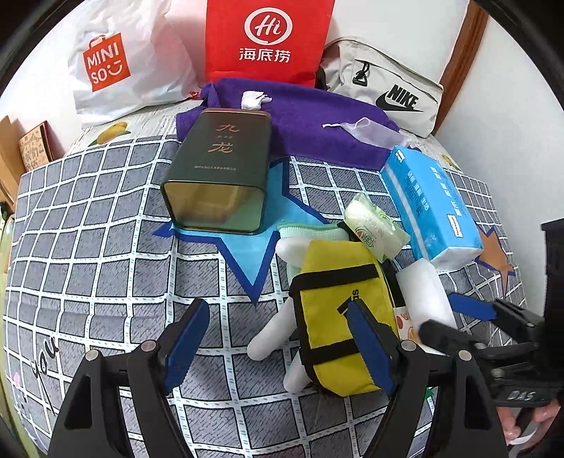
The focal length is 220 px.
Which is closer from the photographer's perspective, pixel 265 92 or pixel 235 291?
pixel 235 291

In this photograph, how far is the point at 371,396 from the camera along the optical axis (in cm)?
13.4

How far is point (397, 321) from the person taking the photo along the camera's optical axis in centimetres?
16.0

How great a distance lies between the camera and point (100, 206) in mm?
179

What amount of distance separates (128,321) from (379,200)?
0.968 ft

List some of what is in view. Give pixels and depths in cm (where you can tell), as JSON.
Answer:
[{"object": "yellow pouch", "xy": [335, 282], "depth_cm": 13.8}, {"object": "checked bed", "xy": [88, 264]}, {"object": "dark green tin", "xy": [219, 169], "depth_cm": 14.4}, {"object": "white plush toy", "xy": [271, 338], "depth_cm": 13.2}]

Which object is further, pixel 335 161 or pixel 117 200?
pixel 335 161

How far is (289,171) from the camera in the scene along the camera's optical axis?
9.49 inches

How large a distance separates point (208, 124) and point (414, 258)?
0.844ft

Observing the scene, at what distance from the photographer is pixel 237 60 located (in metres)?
0.297

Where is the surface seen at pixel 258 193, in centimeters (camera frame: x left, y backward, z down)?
(1.3, -14.8, -3.6)

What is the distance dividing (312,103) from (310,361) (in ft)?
1.401

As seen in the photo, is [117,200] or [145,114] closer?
[117,200]

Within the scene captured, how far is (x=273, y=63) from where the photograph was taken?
1.017 feet

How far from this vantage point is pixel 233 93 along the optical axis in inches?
12.85

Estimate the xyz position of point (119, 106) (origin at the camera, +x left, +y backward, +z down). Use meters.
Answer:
(0.285, -0.249, -0.248)

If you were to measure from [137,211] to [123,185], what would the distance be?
0.055 metres

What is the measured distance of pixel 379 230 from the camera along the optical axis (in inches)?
5.69
